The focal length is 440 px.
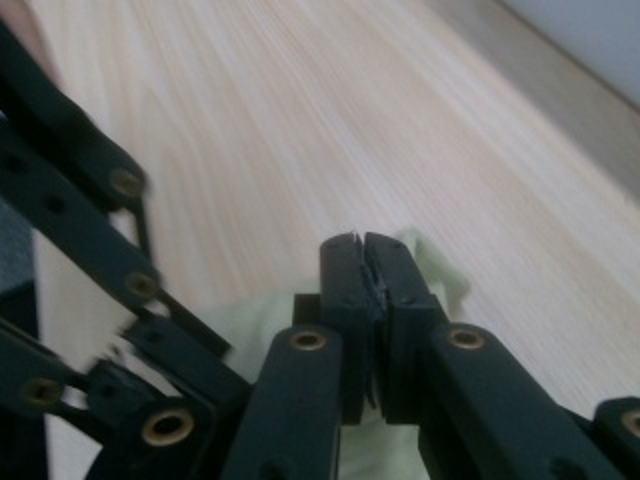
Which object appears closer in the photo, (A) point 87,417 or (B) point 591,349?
(A) point 87,417

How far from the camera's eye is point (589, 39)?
0.587ft

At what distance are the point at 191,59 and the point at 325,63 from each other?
0.077 m

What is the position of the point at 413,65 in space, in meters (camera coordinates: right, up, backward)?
(0.045, 0.086, -0.212)

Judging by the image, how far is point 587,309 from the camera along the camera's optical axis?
0.140 m

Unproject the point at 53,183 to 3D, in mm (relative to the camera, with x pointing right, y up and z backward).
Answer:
(-51, 11, -83)

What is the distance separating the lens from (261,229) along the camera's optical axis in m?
0.175

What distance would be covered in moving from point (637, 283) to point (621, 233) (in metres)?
0.019

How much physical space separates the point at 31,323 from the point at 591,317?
35.8 centimetres

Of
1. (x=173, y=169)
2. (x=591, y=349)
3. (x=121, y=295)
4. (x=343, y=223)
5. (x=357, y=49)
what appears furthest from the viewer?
(x=357, y=49)

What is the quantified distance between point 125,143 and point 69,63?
9.0 cm

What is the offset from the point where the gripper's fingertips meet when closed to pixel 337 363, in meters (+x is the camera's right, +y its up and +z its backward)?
(-0.006, -0.010, 0.053)

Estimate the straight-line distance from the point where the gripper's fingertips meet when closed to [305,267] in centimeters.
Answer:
5.3

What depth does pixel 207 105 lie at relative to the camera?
0.218 metres

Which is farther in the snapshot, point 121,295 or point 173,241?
point 173,241

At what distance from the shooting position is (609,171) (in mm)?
165

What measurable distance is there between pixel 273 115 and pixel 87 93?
0.112m

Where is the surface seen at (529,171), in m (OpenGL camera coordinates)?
(0.082, 0.027, -0.170)

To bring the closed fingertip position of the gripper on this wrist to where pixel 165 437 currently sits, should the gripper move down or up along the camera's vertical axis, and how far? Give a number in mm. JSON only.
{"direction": "down", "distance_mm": 17}

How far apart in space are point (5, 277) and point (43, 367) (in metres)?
1.143

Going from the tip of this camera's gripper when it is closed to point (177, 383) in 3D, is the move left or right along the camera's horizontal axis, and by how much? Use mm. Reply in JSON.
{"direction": "left", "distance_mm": 41}

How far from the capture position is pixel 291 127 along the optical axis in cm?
20.2

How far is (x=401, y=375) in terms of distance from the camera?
0.235 ft

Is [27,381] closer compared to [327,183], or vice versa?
[27,381]

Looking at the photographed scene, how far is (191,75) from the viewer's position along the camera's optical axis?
0.762 feet

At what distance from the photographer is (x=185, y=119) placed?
0.215 m

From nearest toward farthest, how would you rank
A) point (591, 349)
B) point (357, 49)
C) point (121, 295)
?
point (121, 295)
point (591, 349)
point (357, 49)
